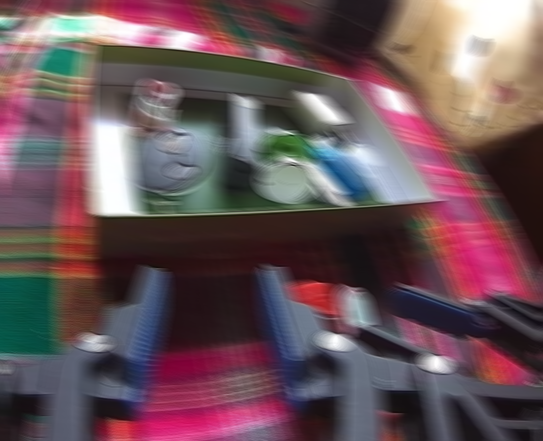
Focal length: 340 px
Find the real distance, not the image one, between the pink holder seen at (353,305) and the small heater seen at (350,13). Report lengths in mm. 381
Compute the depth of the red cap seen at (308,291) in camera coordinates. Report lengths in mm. 159
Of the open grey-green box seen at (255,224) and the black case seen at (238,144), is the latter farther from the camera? Yes.
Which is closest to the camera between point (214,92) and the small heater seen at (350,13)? point (214,92)
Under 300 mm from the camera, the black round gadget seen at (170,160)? Yes.
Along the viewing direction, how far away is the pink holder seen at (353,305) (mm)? 171
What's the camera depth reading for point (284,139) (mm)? 213
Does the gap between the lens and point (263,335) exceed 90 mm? Yes.
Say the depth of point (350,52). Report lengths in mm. 428
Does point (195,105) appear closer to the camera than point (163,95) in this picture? No.
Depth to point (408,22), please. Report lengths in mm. 570
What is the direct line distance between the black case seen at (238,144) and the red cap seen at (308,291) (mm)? 92
